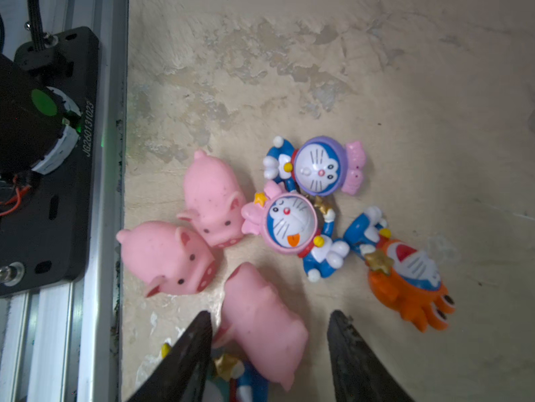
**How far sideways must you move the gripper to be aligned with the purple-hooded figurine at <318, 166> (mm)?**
About 24 millimetres to the right, I think.

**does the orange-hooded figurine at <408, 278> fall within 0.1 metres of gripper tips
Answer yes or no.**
Yes

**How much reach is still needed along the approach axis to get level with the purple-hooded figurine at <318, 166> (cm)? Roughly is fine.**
The purple-hooded figurine at <318, 166> is 4 centimetres ahead.

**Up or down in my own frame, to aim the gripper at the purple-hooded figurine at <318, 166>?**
Move the gripper up.

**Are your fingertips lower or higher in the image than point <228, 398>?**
The fingertips are higher in the image.

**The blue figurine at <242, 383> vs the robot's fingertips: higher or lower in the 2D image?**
In the 2D image, the blue figurine at <242, 383> appears lower than the robot's fingertips.

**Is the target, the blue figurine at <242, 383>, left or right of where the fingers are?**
The blue figurine at <242, 383>? left.

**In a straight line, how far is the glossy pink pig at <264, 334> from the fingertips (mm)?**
roughly 4 millimetres

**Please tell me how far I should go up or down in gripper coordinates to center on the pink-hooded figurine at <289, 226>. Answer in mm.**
The gripper should go 30 millimetres up.

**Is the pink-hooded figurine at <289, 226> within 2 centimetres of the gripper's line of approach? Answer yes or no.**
No

